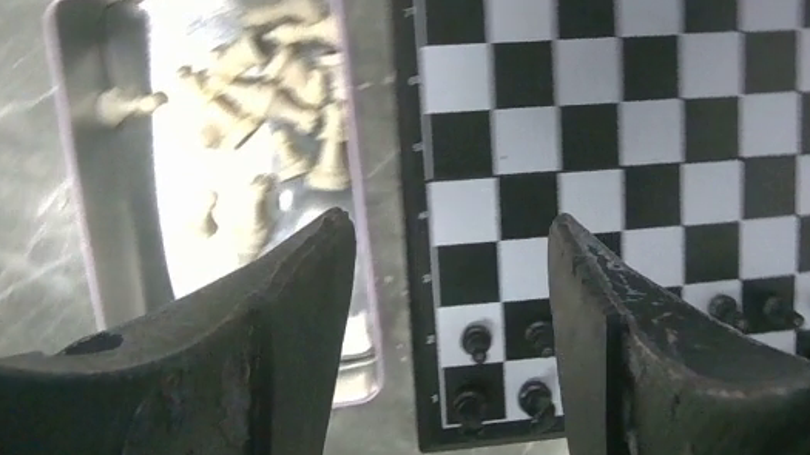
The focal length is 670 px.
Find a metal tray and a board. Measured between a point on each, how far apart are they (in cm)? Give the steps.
Metal tray: at (198, 65), depth ≈ 31.4 cm
Board: at (662, 71), depth ≈ 32.8 cm
Gap across the image ≈ 22.3 cm
Depth gap = 32.8 - 31.4 = 1.4 cm
Straight-line distance = √(gap across the image² + depth gap²) = √(22.3² + 1.4²) = 22.3 cm
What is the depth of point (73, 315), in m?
0.325
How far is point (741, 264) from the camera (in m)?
0.346
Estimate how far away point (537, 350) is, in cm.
33.8
